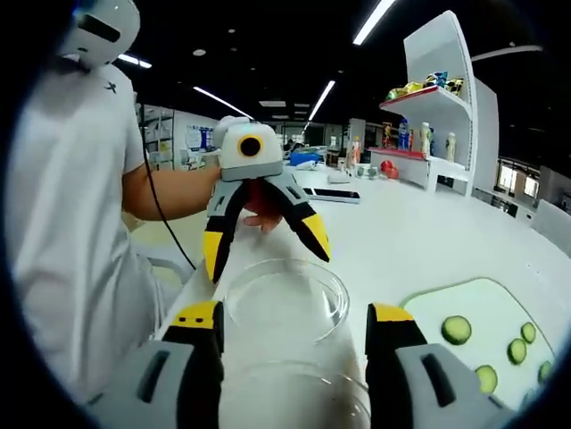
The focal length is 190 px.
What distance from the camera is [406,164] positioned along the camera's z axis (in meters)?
0.842

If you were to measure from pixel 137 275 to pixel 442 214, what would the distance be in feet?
2.196

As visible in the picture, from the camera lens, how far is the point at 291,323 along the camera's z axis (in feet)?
0.446

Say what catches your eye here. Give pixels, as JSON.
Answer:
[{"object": "white shirt", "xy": [71, 206]}, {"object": "green board", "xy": [486, 304]}]

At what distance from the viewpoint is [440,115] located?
0.771m

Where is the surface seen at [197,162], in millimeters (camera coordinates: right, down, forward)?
(-3124, -1720, 5312)

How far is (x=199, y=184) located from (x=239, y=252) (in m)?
0.146

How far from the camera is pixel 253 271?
0.200 meters

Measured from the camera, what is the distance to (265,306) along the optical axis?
15.3 centimetres

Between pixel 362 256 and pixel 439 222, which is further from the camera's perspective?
pixel 439 222

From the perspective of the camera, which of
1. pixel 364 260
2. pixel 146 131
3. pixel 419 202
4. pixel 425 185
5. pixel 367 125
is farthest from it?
pixel 367 125

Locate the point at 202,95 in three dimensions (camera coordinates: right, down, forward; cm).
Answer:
(-263.3, -341.7, 406.8)

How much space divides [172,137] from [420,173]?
545.5cm

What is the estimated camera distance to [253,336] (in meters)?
0.121

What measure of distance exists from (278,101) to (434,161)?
19.049ft

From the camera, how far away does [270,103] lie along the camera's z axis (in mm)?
5362

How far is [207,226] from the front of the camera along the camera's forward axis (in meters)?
0.168

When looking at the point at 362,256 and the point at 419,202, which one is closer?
the point at 362,256
